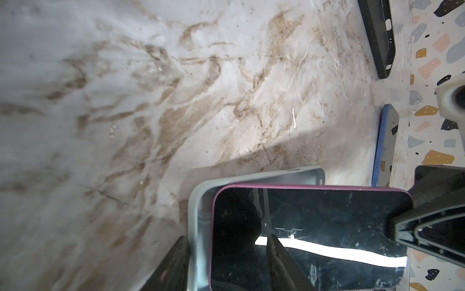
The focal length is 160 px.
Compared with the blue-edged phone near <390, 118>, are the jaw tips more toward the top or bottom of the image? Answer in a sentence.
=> The jaw tips are nearer the bottom of the image than the blue-edged phone near <390, 118>.
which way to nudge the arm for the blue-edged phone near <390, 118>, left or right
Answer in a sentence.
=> To center on the blue-edged phone near <390, 118>, the arm must translate right.
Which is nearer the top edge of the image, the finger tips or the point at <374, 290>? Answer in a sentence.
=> The finger tips are nearer the top of the image than the point at <374, 290>.
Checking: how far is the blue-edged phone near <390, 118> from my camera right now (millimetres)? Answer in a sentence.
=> Looking through the camera, the blue-edged phone near <390, 118> is about 296 mm away.
